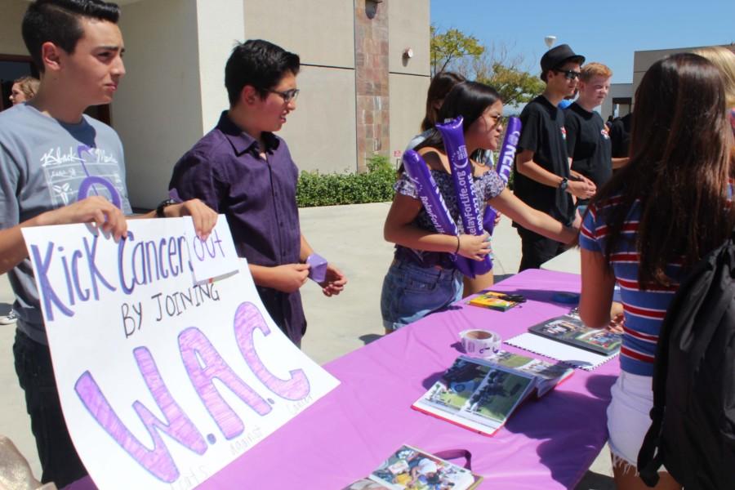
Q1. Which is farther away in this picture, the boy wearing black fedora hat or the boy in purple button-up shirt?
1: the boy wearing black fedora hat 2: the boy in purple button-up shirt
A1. 1

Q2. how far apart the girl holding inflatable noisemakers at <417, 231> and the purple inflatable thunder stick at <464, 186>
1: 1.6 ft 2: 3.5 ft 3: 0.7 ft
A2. 3

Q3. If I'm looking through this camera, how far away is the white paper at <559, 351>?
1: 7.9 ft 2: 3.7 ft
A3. 1

